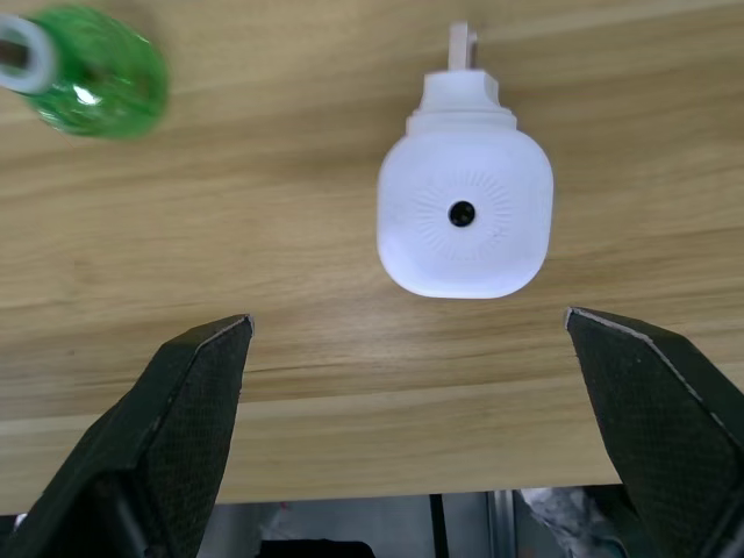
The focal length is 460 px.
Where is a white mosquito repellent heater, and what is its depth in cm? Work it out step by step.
Location: (466, 183)
Edge pixels: (385, 161), (548, 161)
Size in pixels = 548 − 385 = 163 px
True size ≈ 4.4 cm
Distance = focal length × true size / size in pixels = 460 × 4.4 / 163 = 12.4 cm
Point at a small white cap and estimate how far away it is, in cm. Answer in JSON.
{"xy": [31, 80], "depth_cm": 13.3}
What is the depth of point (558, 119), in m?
0.15
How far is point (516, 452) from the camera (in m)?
0.20
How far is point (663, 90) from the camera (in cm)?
14.8
